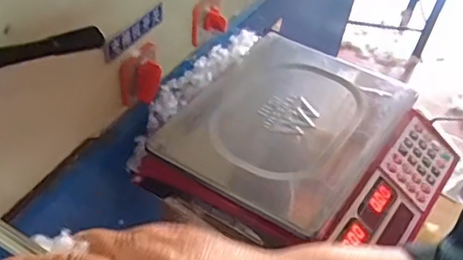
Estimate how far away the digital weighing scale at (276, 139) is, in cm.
68.8
